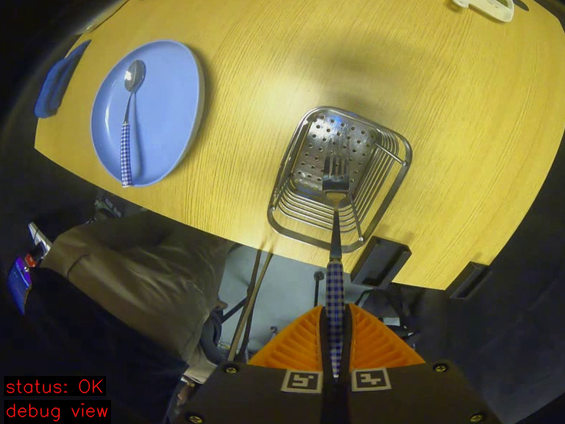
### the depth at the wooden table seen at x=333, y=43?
177 mm

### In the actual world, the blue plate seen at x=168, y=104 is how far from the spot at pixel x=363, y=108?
225 mm

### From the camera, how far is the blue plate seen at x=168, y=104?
230 mm

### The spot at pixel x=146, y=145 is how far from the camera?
259 mm

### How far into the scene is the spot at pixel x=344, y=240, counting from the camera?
285 mm

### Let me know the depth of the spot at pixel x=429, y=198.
229 mm

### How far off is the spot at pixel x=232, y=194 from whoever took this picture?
276 mm

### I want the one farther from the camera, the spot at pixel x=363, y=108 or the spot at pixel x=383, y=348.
The spot at pixel x=363, y=108

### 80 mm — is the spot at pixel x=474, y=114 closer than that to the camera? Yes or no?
No

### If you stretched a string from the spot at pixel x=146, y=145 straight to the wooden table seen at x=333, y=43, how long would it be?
258 mm

